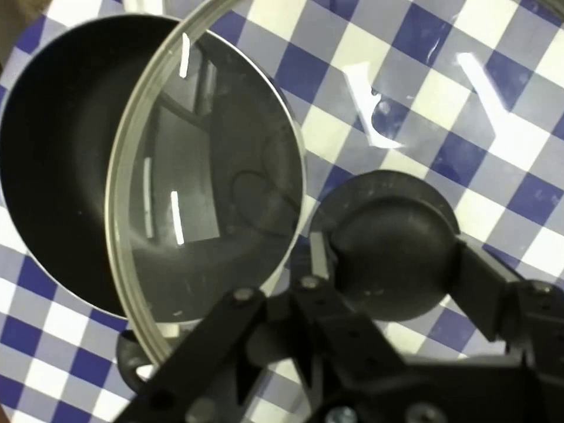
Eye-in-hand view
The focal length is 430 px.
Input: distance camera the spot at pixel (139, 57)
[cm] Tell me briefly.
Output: The z-distance from the camera to the spot at pixel (139, 57) is 38.0 centimetres.
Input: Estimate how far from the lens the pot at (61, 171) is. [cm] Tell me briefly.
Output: The z-distance from the camera to the pot at (61, 171) is 41.6 centimetres.
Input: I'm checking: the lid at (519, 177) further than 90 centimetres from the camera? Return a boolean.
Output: False
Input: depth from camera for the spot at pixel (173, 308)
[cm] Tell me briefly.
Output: Looking through the camera, the spot at pixel (173, 308) is about 22.3 centimetres away.
